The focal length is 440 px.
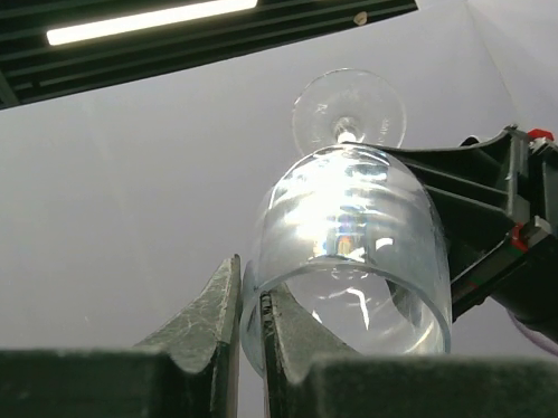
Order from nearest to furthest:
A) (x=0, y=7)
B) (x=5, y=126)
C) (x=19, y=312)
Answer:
(x=19, y=312) < (x=5, y=126) < (x=0, y=7)

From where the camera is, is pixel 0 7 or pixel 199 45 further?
pixel 199 45

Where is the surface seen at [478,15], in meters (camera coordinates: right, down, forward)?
(0.425, -0.414, 0.963)

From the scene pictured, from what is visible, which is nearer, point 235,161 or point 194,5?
point 235,161

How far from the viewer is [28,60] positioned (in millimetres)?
2273

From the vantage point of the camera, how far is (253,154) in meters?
0.773

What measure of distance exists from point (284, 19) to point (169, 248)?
2.551m

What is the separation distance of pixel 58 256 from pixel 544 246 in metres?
0.633

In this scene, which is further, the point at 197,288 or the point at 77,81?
the point at 77,81

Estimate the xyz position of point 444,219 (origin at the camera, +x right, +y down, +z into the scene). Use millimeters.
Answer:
(72, 5, 196)

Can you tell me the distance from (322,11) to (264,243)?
319.7 cm

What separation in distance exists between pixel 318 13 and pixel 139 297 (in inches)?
110.31

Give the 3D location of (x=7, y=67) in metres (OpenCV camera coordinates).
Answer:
(-1.428, -0.745, 2.231)

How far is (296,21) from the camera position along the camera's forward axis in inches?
119.32

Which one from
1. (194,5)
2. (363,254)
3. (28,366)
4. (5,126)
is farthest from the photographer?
(194,5)

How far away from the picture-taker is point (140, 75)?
2787 mm

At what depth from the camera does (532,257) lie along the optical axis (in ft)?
0.651

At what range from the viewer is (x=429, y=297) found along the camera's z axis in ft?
0.414

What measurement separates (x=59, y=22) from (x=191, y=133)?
1.845 m

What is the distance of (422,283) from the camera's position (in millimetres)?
125

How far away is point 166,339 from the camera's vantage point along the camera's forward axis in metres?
0.084

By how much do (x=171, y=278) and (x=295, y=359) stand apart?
0.635 meters

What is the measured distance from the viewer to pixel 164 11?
7.702 feet
